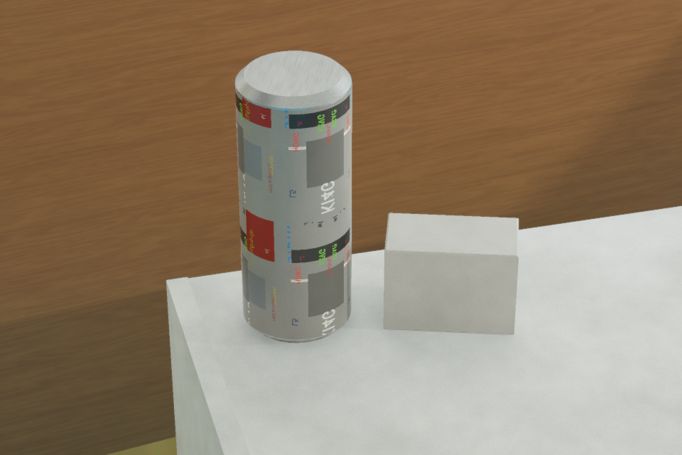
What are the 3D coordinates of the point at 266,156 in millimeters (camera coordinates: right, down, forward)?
(-34, -32, 816)

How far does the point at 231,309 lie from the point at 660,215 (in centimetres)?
24.2

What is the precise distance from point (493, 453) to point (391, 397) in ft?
0.20

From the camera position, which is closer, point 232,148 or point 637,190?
point 232,148

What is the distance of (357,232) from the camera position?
1849 millimetres

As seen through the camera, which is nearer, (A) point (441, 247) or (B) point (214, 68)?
(A) point (441, 247)

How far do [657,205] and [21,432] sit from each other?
73.0 centimetres

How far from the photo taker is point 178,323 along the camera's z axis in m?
0.89

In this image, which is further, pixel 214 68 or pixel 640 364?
pixel 214 68

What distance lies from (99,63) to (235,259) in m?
0.27

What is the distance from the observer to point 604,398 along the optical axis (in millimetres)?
835

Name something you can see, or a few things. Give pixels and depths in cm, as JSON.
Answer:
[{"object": "block", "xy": [450, 274], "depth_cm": 86.1}]

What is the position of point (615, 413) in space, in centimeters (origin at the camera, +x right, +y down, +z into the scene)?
(12.5, 8.5, 82.6)

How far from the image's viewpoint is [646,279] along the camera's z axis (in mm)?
919

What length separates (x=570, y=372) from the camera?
0.85 meters

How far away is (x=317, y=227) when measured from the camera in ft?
2.74

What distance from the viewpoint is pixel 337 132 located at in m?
0.82

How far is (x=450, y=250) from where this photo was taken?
857mm
